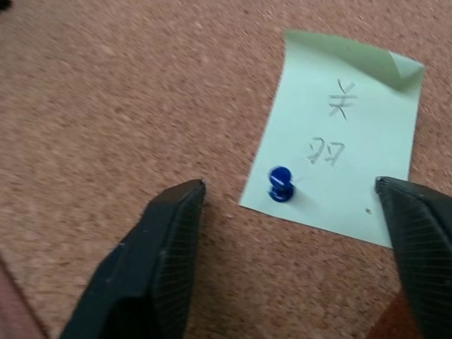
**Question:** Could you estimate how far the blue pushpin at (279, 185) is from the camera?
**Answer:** The camera is 10.3 cm from the blue pushpin at (279, 185).

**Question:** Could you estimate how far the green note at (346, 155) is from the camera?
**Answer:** The camera is 12.0 cm from the green note at (346, 155).

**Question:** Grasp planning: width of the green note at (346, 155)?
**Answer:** 5.3 cm

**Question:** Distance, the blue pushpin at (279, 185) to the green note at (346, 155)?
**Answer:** My estimate is 3.1 cm.

